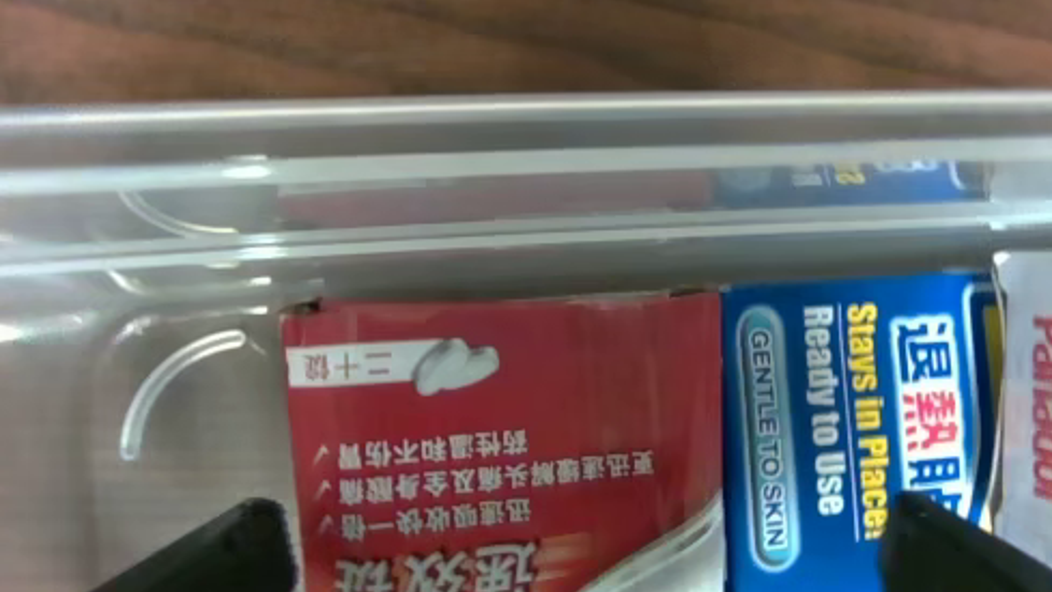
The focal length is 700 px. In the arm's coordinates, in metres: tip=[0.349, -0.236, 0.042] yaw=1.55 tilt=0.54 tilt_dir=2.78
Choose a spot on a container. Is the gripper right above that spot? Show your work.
Container: pixel (102, 237)
Spot straight below the gripper: (547, 509)
Offset right in the image ≈ -0.079 m
Offset up in the image ≈ 0.044 m
Image right, in the arm's axes = (cos(yaw), sin(yaw)) = (cos(1.55), sin(1.55)) = (0.021, 1.000)
Image up, in the arm's axes = (-sin(yaw), cos(yaw)) = (-1.000, 0.021)
Move = offset right * image right + offset up * image up = -0.079 * (0.021, 1.000) + 0.044 * (-1.000, 0.021) = (-0.046, -0.078) m
Target = tip + move = (0.349, -0.236) + (-0.046, -0.078) = (0.303, -0.314) m
Distance to move = sqrt((-0.046)^2 + (-0.078)^2) = 0.091 m
Lined up (within 0.02 m)? 0.091 >= 0.02, so no
